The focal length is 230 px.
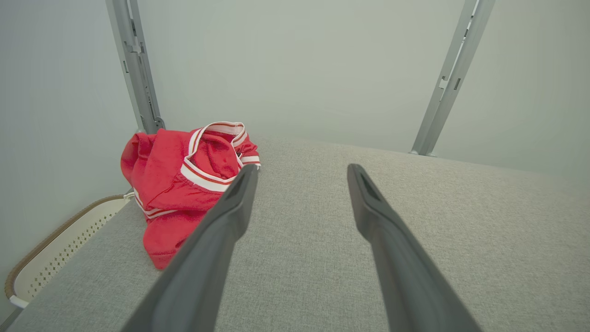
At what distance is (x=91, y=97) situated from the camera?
0.554 m

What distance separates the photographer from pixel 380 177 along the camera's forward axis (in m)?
0.396

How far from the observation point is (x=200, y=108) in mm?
842

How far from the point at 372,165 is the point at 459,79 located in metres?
0.502

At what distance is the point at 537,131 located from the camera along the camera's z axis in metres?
0.713

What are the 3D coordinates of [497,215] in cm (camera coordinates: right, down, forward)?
(30.8, 8.6, 33.2)

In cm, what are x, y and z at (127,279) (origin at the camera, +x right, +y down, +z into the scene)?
(-17.6, 12.6, 22.8)

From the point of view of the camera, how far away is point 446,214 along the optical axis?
0.326 metres

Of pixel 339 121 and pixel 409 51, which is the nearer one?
pixel 409 51

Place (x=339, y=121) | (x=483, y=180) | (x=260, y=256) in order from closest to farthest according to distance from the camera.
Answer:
(x=260, y=256)
(x=483, y=180)
(x=339, y=121)

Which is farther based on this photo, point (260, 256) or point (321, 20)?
point (321, 20)

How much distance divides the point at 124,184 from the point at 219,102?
40.8 cm

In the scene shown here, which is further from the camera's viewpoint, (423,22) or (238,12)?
(238,12)

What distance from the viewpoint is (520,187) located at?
41.5cm

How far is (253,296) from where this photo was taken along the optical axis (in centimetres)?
22.1

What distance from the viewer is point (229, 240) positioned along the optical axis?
7.6cm

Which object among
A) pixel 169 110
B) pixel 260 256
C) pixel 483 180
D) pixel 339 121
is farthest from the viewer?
pixel 169 110

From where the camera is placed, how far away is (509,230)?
1.006 ft

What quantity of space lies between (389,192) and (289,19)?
1.905ft

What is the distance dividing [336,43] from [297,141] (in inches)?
14.54

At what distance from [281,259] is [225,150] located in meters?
0.173

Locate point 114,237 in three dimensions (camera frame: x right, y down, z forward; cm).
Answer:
(-22.8, 9.9, 27.5)

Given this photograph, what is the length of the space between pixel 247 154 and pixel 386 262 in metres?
0.325
